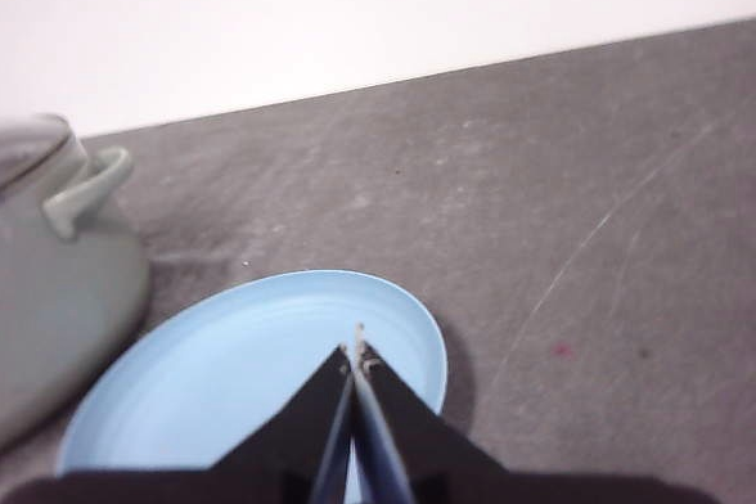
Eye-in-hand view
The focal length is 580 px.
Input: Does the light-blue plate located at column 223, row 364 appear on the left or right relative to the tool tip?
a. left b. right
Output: a.
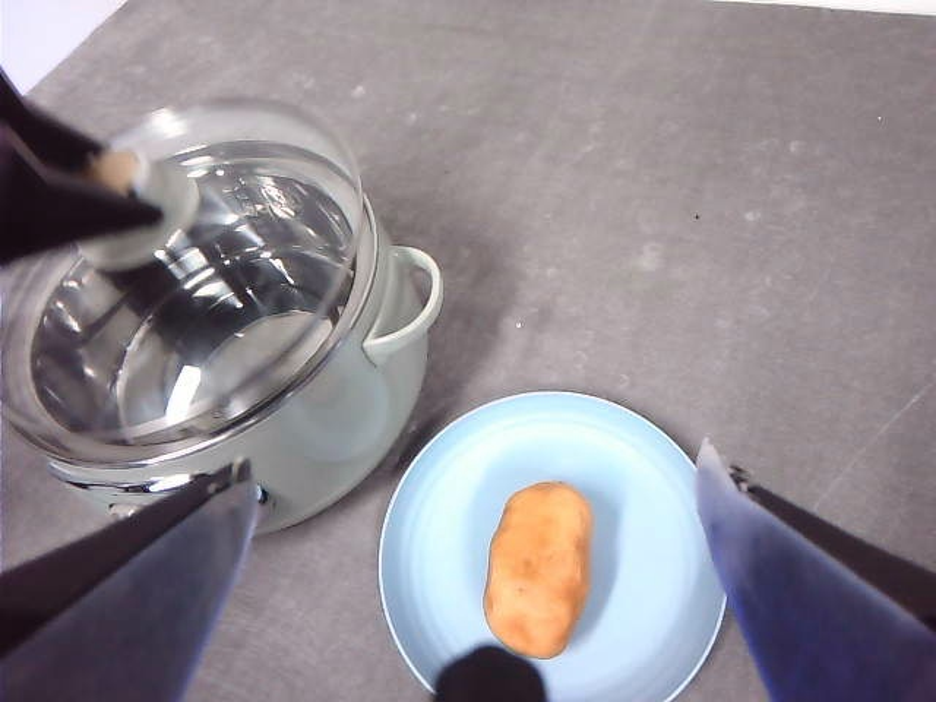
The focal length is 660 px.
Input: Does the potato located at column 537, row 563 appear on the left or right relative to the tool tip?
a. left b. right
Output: b.
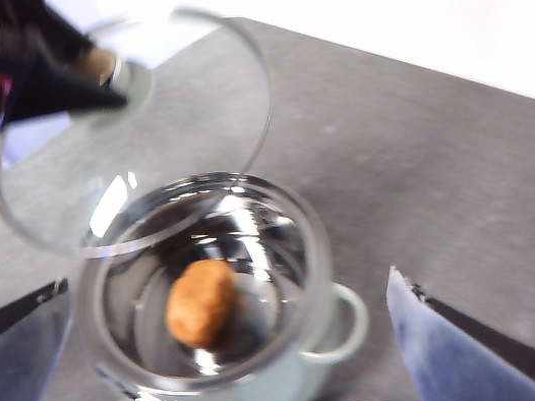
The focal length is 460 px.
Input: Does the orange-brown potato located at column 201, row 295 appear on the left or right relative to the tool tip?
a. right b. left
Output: b.
